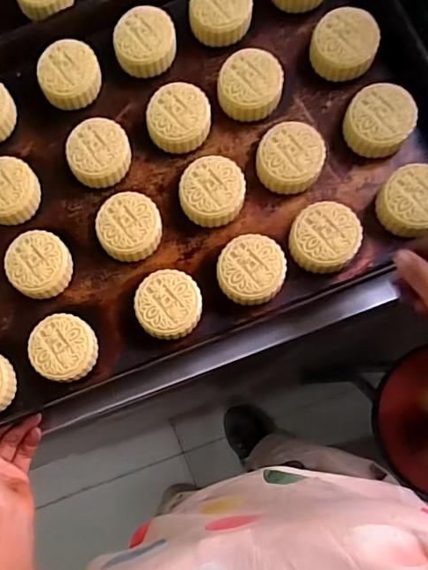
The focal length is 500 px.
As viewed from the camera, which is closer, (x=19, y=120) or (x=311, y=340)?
(x=19, y=120)

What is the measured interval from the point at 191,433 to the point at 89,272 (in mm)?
897

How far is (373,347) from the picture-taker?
4.007 ft

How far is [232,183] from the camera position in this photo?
527 mm

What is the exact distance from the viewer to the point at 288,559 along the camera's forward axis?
0.797 ft

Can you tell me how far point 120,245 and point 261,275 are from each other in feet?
0.47

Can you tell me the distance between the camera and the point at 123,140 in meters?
0.55

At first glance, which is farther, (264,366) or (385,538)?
(264,366)

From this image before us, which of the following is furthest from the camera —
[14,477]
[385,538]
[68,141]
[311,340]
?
[311,340]

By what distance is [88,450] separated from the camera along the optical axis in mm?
1263

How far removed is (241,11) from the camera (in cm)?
58.7

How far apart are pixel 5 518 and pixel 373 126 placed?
0.51m

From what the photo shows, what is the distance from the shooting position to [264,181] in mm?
551

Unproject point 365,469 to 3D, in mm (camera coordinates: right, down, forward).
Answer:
(199, 245, 644)

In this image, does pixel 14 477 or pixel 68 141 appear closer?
pixel 14 477

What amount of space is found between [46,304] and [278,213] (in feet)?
0.86

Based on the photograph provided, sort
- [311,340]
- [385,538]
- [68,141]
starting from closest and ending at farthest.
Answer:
[385,538]
[68,141]
[311,340]

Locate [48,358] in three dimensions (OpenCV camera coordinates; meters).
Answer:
(-0.163, 0.073, 0.472)

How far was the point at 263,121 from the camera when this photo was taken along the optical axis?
0.58 m

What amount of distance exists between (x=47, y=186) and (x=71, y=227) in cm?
5.8

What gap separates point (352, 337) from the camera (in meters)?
1.25

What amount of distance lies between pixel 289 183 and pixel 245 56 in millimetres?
144

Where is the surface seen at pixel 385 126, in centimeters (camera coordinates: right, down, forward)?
(16.5, -15.0, 54.0)
